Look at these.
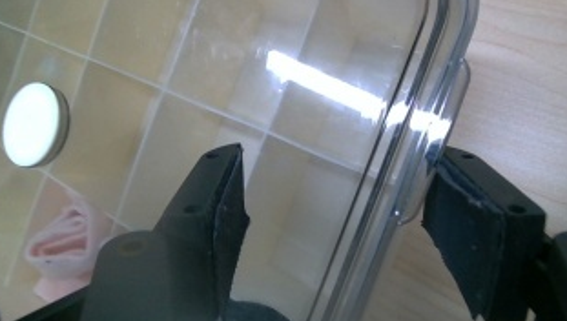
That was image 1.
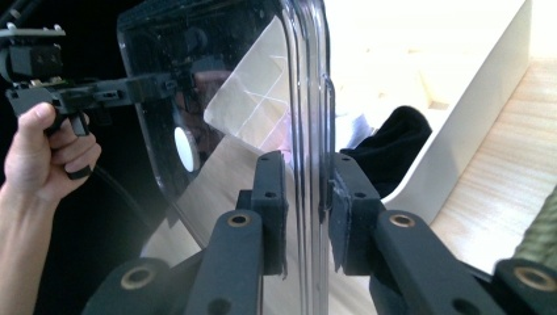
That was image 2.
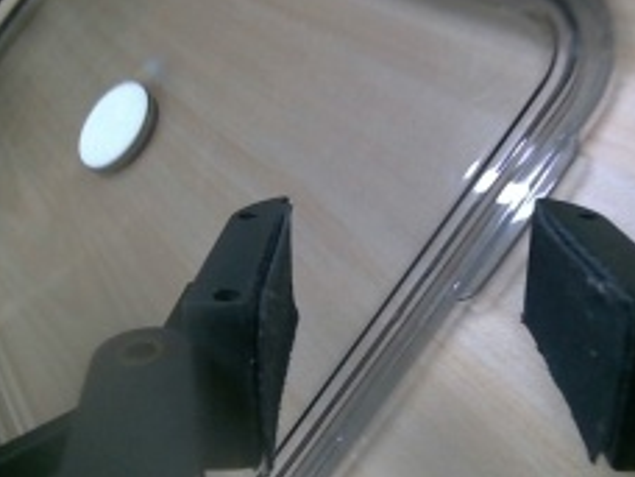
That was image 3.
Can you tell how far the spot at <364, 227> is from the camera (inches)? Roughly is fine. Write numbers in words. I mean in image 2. three inches
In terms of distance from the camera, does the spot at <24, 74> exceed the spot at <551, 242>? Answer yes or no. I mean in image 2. yes
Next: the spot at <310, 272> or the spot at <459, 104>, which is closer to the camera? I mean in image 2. the spot at <310, 272>
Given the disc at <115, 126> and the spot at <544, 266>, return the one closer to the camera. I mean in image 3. the spot at <544, 266>
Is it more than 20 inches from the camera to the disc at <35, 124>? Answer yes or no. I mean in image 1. no
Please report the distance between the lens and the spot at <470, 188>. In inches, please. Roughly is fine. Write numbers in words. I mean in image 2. eight inches
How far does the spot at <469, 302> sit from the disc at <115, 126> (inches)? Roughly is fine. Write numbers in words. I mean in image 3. six inches
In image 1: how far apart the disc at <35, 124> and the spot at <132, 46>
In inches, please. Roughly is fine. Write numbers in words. three inches
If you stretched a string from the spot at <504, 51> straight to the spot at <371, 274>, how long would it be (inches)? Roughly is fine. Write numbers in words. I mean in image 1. five inches
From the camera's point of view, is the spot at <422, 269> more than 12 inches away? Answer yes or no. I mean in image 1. no
